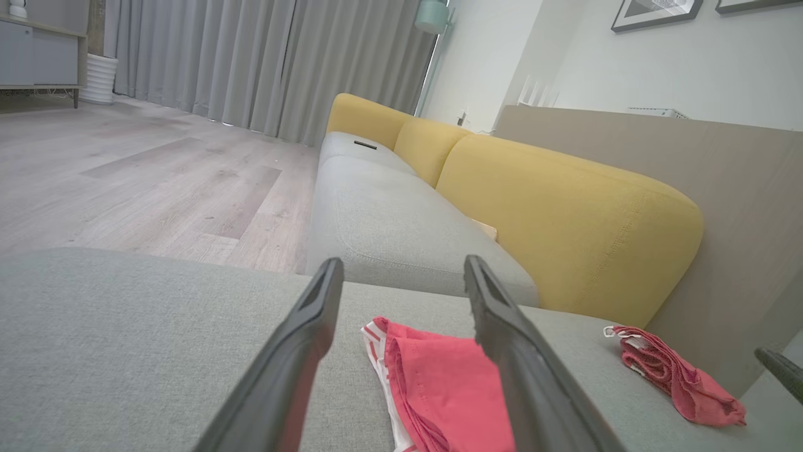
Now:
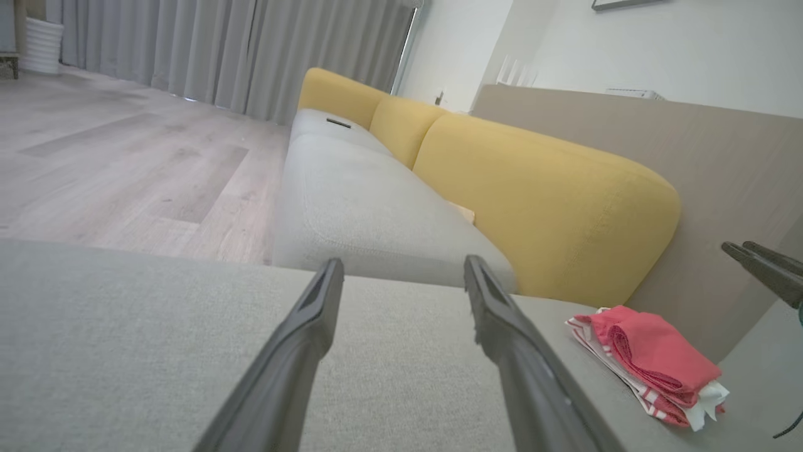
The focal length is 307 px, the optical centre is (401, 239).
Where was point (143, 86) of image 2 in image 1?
[185, 113]
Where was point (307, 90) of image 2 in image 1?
[335, 114]
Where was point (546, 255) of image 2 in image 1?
[568, 271]
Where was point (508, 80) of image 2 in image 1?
[529, 101]
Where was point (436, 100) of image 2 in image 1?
[459, 121]
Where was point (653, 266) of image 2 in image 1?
[678, 283]
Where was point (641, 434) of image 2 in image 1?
[654, 438]
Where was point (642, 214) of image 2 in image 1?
[663, 231]
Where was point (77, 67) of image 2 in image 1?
[128, 96]
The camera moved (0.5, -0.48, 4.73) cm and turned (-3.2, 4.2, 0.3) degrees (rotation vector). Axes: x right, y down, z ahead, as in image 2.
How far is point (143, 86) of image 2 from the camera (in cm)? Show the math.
In image 1: (185, 113)
Lens distortion: too large to triangulate
Depth by eye ≈ 279.7 cm
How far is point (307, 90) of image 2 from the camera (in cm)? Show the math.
In image 1: (335, 114)
Lens distortion: small
Corrected for the turn = (335, 114) rotated by (3.2, -4.2, -0.3) degrees = (308, 91)
Shift in x = 308 - 307 = 1 px, too small to triangulate
Depth by eye ≈ 256.5 cm
